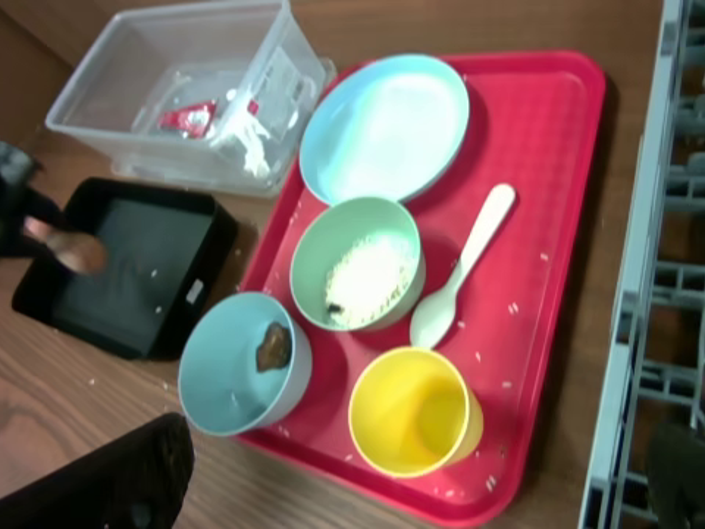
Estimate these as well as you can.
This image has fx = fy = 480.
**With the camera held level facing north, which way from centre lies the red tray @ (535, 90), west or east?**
East.

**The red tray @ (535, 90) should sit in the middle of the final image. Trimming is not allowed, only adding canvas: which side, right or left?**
Right.

